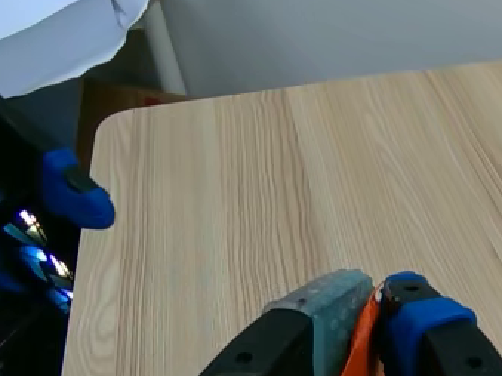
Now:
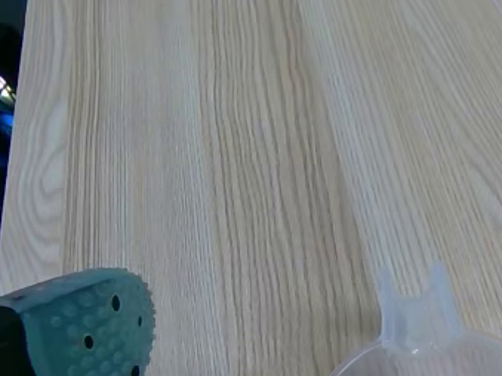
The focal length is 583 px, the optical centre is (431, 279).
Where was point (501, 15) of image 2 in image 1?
[470, 191]
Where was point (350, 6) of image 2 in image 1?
[350, 183]
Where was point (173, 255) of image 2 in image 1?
out of view
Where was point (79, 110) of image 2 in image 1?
[129, 267]
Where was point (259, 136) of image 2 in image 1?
[276, 291]
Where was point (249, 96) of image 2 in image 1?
[268, 257]
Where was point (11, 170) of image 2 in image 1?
[72, 317]
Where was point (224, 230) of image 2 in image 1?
hidden
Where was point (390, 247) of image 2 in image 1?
out of view
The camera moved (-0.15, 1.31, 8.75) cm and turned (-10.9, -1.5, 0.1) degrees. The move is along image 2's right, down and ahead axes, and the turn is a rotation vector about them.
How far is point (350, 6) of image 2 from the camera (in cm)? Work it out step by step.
Match in image 1: (350, 183)
Lens distortion: small
With the camera's turn undone = (350, 183) rotated by (10.9, 1.5, -0.1) degrees = (362, 65)
Shift in y = 65 - 6 = 59 px
Pixels from centre = 65 - 279 = -214 px
Depth = (focal length · move down - pixels from centre · move ahead) / shift = (583 · 1.31 - (-214) · 8.75) / 59 = (763.73 - (-1872.5)) / 59 = 2636.23 / 59 = 44.7 cm
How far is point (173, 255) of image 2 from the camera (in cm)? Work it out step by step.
Match in image 1: out of view, so can't triangulate
Depth by eye ≈ 32.5 cm
